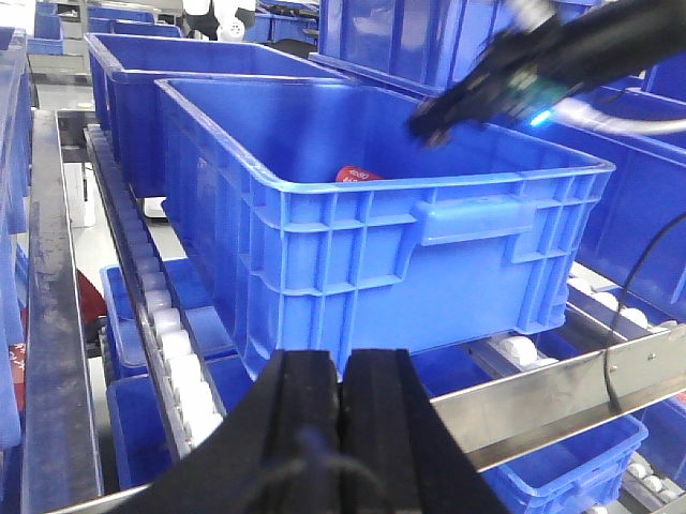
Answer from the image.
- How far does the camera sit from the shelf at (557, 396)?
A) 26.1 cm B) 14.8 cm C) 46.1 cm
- C)
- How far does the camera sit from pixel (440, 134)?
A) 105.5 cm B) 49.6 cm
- B)
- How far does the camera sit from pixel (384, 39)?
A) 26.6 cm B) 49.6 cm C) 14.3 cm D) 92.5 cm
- D)
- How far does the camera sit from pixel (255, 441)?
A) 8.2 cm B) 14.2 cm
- A)
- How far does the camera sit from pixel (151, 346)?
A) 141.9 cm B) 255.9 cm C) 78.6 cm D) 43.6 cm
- D)
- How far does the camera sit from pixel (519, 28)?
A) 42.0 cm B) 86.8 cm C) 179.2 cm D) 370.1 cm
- A)
